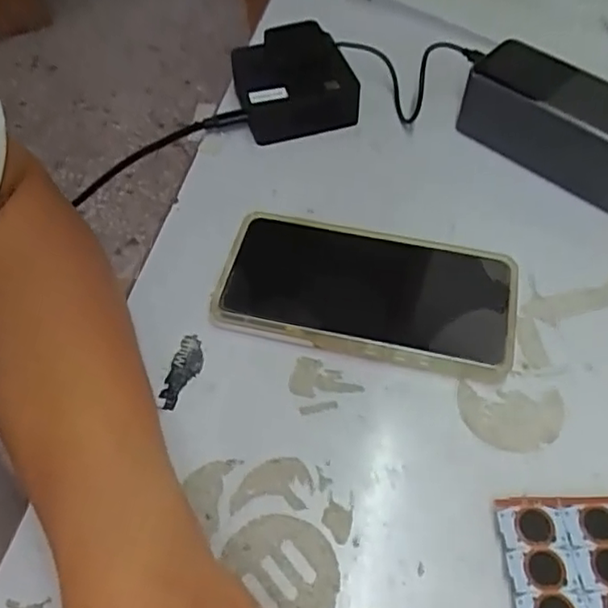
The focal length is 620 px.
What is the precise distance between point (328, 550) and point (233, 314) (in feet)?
0.434

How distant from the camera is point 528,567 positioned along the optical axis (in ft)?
0.904

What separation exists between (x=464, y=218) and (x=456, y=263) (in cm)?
11.3

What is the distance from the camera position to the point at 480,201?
459 mm

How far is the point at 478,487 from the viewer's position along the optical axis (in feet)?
1.000

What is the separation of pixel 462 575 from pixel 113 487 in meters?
0.159

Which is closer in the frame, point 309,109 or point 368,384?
point 368,384

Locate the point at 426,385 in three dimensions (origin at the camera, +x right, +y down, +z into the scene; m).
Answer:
(0.066, 0.044, 0.335)

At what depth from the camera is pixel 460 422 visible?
0.325 meters

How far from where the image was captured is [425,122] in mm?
457

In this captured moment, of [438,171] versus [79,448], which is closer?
[79,448]

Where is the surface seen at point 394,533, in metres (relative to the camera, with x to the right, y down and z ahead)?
(0.042, 0.107, 0.292)

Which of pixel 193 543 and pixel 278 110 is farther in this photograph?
pixel 278 110

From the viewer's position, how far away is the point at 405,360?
33.6cm

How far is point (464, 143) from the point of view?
45.2 centimetres

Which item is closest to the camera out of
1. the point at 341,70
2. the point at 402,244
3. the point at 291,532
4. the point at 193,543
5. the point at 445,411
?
the point at 193,543

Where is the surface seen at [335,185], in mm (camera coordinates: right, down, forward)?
(25, -91, 482)

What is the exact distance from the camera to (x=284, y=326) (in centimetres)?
34.2

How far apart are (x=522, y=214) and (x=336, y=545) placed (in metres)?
0.273

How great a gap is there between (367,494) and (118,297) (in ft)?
0.525

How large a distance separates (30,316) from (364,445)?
17.2 cm

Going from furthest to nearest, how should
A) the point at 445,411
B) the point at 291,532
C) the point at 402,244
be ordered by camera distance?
the point at 402,244, the point at 445,411, the point at 291,532

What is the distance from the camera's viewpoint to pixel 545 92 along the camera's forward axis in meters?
0.400
